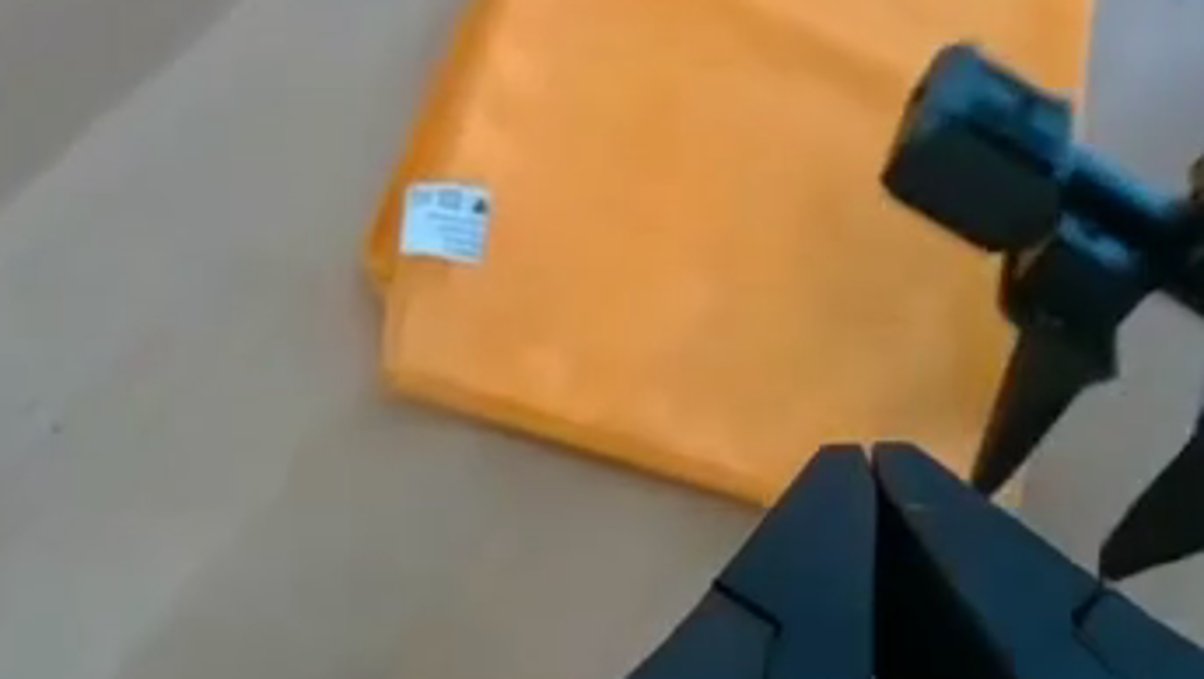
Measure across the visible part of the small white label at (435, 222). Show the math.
Physical size ≈ 2.3 cm
Opposite edges: (400, 222), (488, 222)
Apparent size = 488 - 400 = 88 px
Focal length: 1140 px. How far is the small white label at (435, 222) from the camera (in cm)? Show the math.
Depth = focal length · physical size / apparent size = 1140 · 2.3 / 88 = 29.8 cm
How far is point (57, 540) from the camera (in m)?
0.253
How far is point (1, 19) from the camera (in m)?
0.283
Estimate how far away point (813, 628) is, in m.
0.069
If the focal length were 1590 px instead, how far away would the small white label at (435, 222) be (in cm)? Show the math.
Depth = focal length · physical size / apparent size = 1590 · 2.3 / 88 = 41.6 cm
